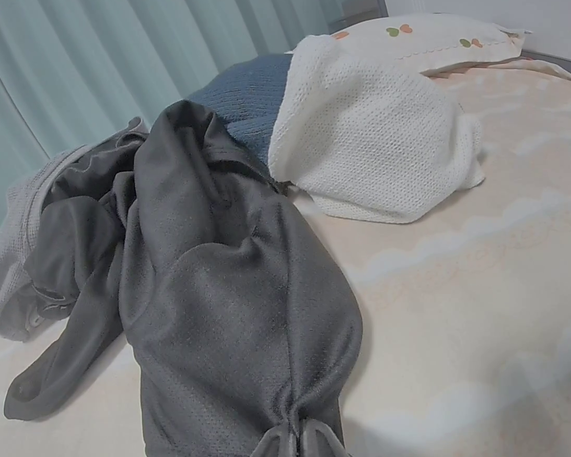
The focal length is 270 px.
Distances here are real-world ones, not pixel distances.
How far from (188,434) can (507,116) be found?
362 millimetres

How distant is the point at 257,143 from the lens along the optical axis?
0.201m

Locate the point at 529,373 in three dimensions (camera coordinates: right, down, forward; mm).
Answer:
(88, 46, 65)

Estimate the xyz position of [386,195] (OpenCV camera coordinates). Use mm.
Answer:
(56, -20, 148)

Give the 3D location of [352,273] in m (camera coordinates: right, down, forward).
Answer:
(0.034, 0.023, 0.134)

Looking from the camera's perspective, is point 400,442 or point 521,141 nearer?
point 400,442

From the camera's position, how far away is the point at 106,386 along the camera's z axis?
128mm

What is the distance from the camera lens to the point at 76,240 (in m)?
0.166

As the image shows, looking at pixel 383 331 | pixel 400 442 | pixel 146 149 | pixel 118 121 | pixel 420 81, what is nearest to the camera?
pixel 400 442

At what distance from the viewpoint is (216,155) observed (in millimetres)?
190

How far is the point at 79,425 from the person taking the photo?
0.359 ft

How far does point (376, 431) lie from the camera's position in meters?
0.072

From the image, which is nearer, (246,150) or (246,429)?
(246,429)

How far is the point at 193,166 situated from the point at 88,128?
1.499 m

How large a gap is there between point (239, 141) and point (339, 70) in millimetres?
98

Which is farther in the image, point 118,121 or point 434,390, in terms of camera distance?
point 118,121

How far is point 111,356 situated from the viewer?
0.481 ft

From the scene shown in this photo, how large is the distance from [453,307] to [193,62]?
55.43 inches

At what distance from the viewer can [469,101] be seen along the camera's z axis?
0.284m

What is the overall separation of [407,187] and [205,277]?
0.381 feet

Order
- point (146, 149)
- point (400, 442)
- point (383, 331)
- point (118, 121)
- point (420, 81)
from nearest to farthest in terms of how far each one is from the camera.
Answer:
1. point (400, 442)
2. point (383, 331)
3. point (420, 81)
4. point (146, 149)
5. point (118, 121)

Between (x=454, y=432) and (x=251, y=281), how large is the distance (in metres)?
0.102

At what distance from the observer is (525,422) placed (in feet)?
0.176
